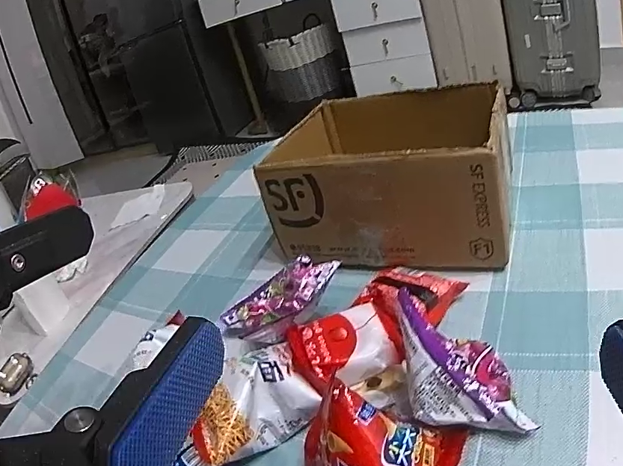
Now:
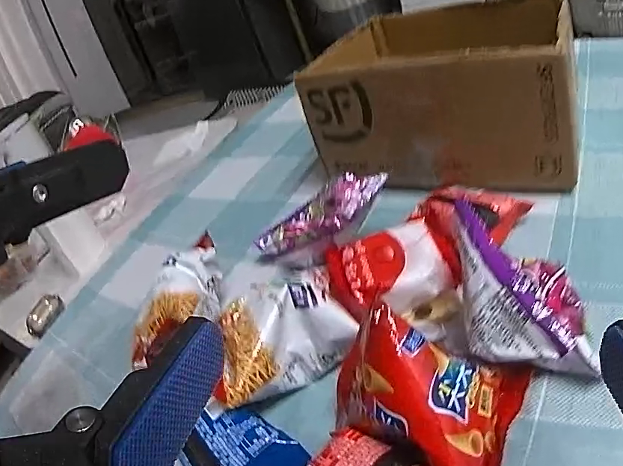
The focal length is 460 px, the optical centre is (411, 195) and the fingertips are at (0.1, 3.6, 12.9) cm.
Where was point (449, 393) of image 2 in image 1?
[397, 452]
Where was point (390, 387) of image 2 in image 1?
[350, 448]
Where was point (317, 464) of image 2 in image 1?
out of view
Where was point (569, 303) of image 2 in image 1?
[497, 374]
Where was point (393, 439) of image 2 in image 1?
out of view
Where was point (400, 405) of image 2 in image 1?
[358, 462]
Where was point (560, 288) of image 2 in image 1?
[488, 363]
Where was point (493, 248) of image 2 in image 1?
[430, 332]
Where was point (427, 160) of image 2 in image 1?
[374, 243]
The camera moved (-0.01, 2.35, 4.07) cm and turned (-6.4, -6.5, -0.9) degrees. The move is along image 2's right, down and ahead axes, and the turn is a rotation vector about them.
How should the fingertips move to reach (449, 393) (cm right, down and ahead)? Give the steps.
In image 1: (397, 452)
Lens distortion: too large to triangulate
Estimated depth ≈ 16.8 cm
Right of the camera ≈ 1.5 cm
Down from the camera ≈ 7.8 cm
Offset = (right, down, depth) - fingertips = (1.5, 7.8, 16.8) - (0.1, 3.6, 12.9) = (1.4, 4.2, 3.9) cm
Between the fingers? no
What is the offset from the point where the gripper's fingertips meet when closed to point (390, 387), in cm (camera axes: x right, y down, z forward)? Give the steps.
In image 1: (350, 448)
Lens distortion: too large to triangulate
Estimated depth ≈ 16.8 cm
Right of the camera ≈ -0.8 cm
Down from the camera ≈ 7.5 cm
Offset = (right, down, depth) - fingertips = (-0.8, 7.5, 16.8) - (0.1, 3.6, 12.9) = (-0.9, 3.9, 3.9) cm
Between the fingers? no
